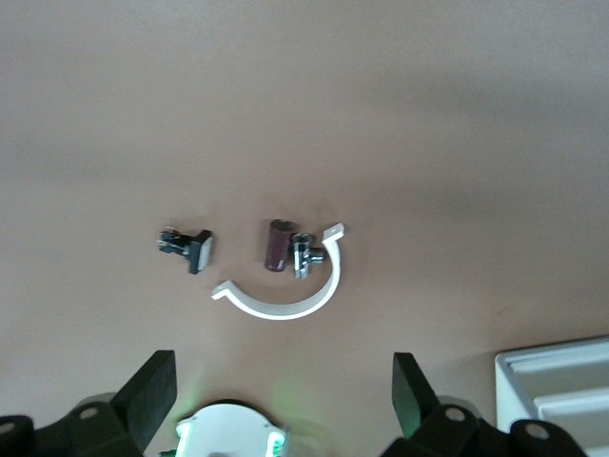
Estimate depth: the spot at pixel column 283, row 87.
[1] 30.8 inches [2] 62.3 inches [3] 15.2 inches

[3] 15.2 inches

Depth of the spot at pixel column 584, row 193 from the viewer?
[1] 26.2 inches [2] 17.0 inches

[2] 17.0 inches

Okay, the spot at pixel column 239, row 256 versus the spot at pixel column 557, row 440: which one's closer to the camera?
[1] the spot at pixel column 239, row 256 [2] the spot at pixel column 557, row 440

[2] the spot at pixel column 557, row 440

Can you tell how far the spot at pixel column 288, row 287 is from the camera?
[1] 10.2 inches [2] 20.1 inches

[2] 20.1 inches

